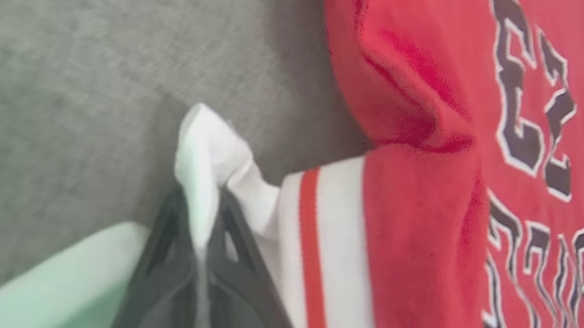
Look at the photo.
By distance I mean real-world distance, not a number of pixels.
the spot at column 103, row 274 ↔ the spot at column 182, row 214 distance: 1.8 centimetres
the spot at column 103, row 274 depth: 8.3 centimetres
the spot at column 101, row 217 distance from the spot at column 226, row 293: 3.2 centimetres
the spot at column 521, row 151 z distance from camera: 20.0 centimetres
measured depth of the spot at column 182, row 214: 8.5 centimetres
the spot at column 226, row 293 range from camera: 7.5 centimetres
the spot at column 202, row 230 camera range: 8.2 centimetres
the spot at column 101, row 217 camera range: 8.8 centimetres
